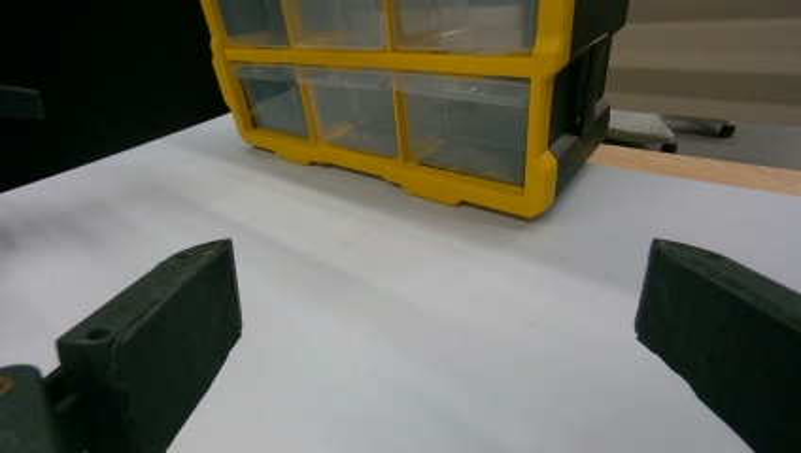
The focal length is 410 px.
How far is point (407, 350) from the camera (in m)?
0.225
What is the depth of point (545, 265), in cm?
26.8
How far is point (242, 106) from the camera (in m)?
0.495
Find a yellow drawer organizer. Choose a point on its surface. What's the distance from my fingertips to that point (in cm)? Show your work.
Where the fingertips would meet: at (432, 250), depth ≈ 11.2 cm
Yellow drawer organizer: at (435, 95), depth ≈ 30.8 cm
Forward = object depth - fingertip depth = 30.8 - 11.2 = 19.6 cm
Right of the fingertips ≈ 1.8 cm
Down from the fingertips ≈ -10.5 cm
Straight-line distance = sqrt(forward^2 + right^2 + down^2) = sqrt(19.6^2 + 1.8^2 + (-10.5)^2) = 22.3 cm
